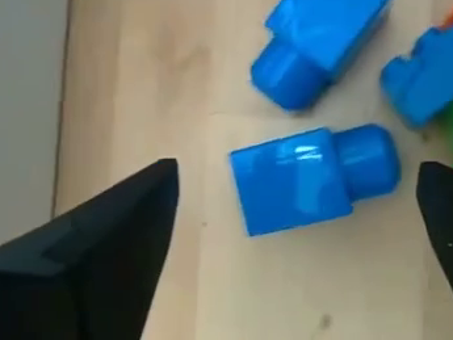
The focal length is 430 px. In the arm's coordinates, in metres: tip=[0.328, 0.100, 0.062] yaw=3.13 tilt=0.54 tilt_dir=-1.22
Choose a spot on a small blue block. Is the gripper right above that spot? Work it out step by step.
Small blue block: at (313, 179)
Going straight down, the gripper lands at: (317, 181)
Offset right in the image ~ -0.001 m
Offset up in the image ~ 0.000 m
Image right, in the arm's axes = (cos(yaw), sin(yaw)) = (cos(3.13), sin(3.13)) = (-1.000, 0.012)
Image up, in the arm's axes = (-sin(yaw), cos(yaw)) = (-0.012, -1.000)
Move = offset right * image right + offset up * image up = -0.001 * (-1.000, 0.012) + 0.000 * (-0.012, -1.000) = (0.001, 0.000) m
Goal = tip + move = (0.328, 0.100) + (0.001, 0.000) = (0.329, 0.100) m
Length of the move = sqrt(0.001**2 + 0.000**2) = 0.001 m
Lined up (within 0.02 m)? 0.001 < 0.02, so yes
